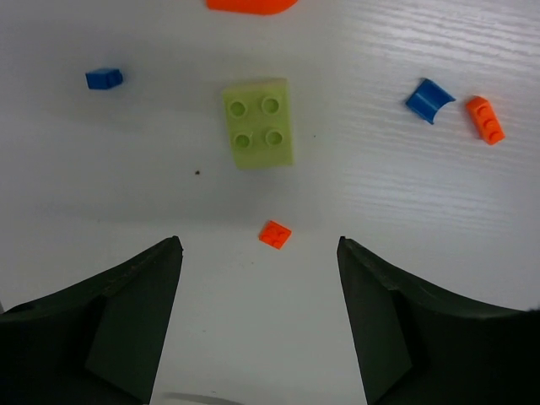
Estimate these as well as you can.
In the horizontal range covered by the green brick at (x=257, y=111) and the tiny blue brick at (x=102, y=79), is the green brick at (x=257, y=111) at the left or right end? right
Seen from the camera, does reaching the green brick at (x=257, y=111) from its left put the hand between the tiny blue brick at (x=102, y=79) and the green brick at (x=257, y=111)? yes
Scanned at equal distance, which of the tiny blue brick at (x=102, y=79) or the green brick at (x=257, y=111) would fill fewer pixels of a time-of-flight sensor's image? the tiny blue brick
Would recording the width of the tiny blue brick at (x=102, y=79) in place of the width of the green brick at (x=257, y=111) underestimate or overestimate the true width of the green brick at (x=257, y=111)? underestimate
